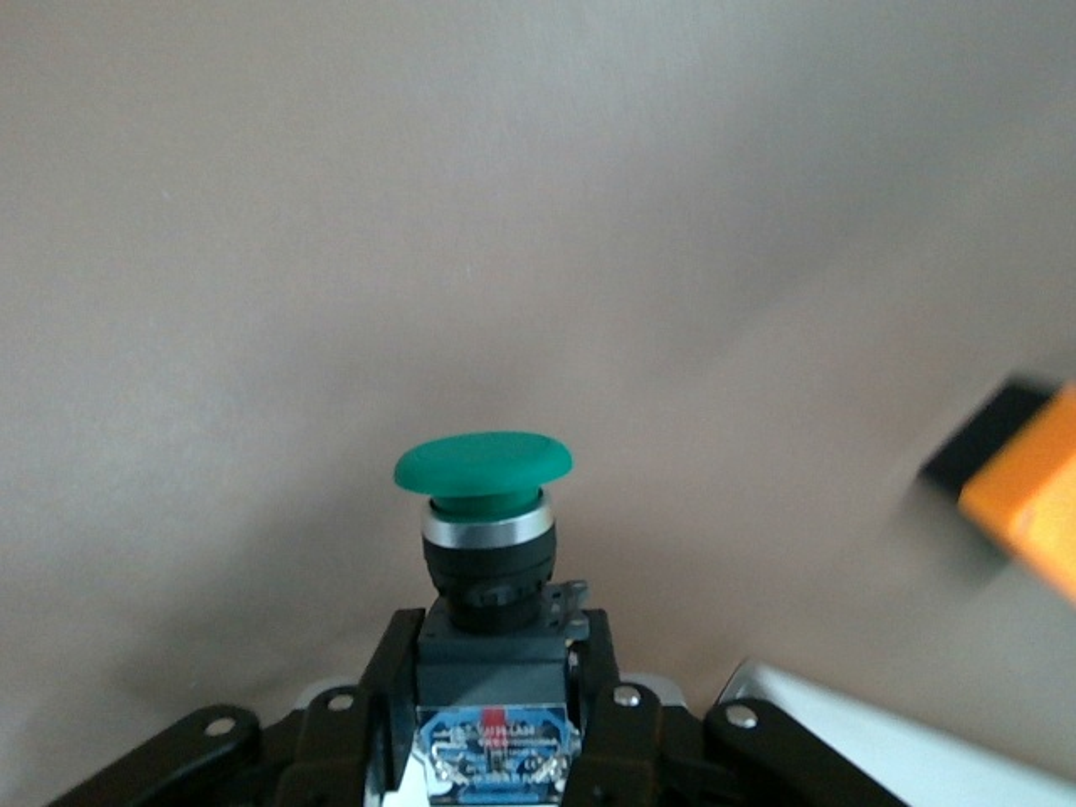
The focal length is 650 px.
**From where this photo was taken, how far away is the green cap at pixel [479, 474]? Give it in millimeters. Just the number.**
137

**Planning a pinch grasp: is the green cap at pixel [479, 474] narrower than the 70 millimeters finger gap?**
Yes

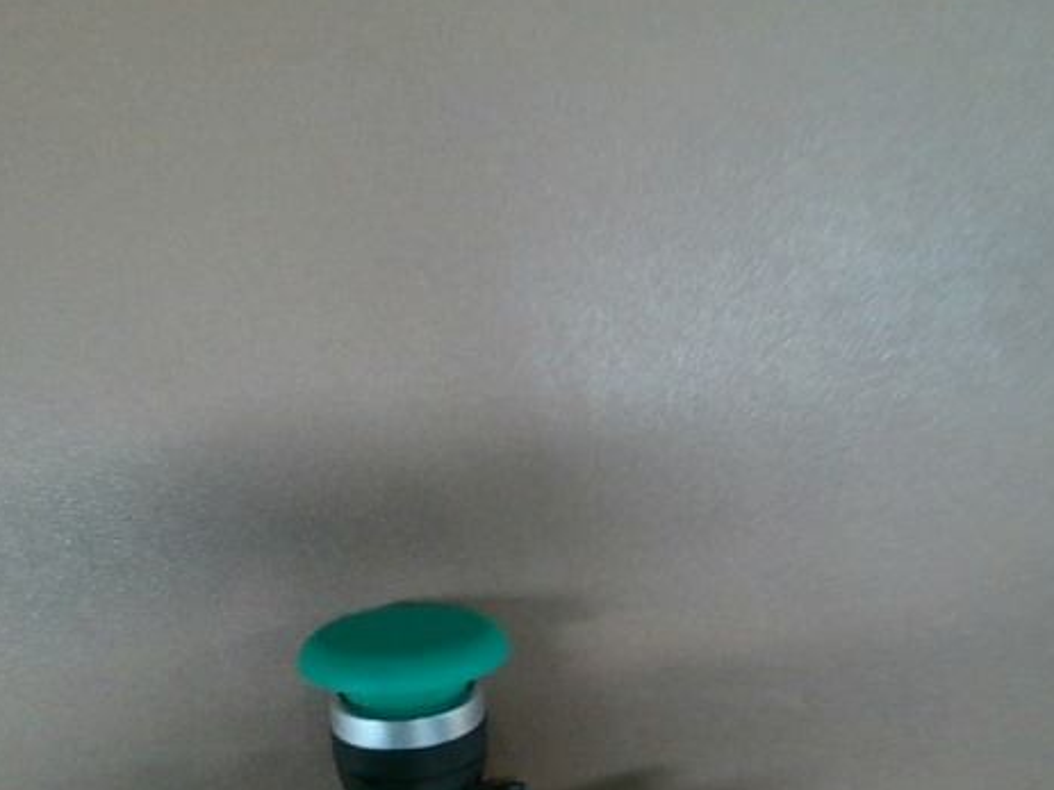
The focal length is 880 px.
**From where this photo was taken, how far away is the green cap at pixel [399, 659]? Give it in millimeters. Just the number.**
161

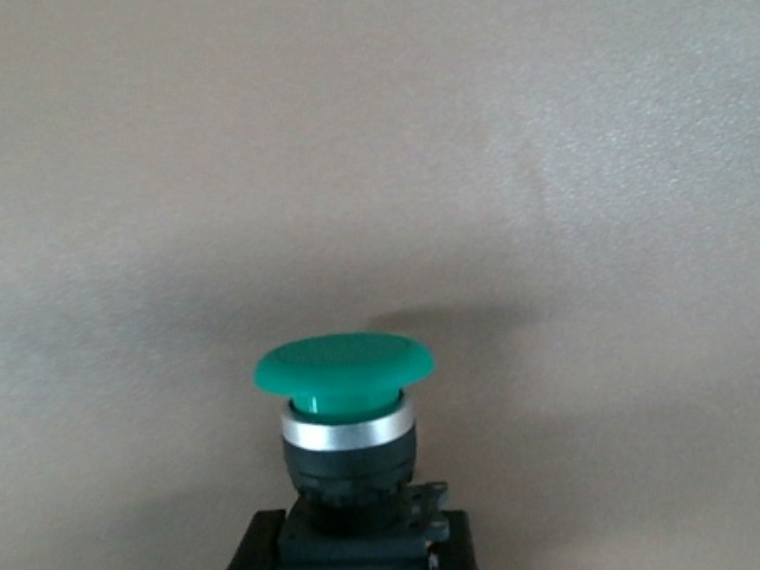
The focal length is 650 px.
**From where this photo was taken, how far away is the green cap at pixel [340, 377]? Give it in millimeters. Just the number.**
136

